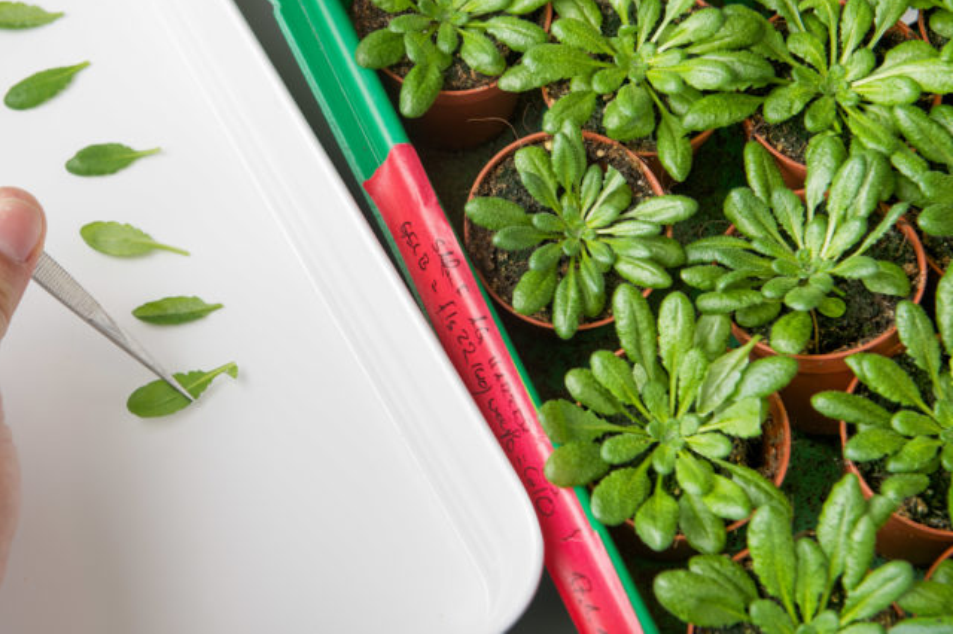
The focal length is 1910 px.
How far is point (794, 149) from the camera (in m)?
0.56
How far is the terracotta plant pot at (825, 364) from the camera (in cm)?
53.8
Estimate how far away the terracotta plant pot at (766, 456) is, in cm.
53.0
